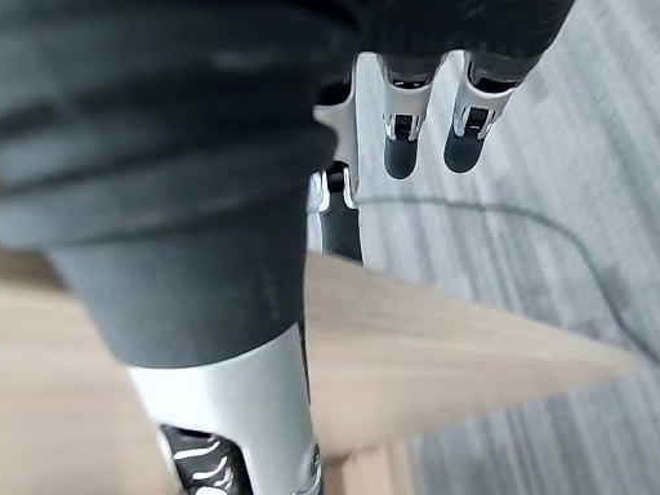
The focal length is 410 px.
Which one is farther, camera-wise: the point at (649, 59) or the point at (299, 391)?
the point at (649, 59)
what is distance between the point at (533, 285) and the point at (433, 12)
Roughly 68.1 centimeters.
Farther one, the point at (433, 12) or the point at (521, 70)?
the point at (521, 70)
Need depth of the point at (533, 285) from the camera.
I'd estimate 66.4 centimeters.
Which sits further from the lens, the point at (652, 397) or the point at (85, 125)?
The point at (652, 397) is more distant.
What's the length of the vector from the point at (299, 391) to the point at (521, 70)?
Straight line: 12.7 centimeters.
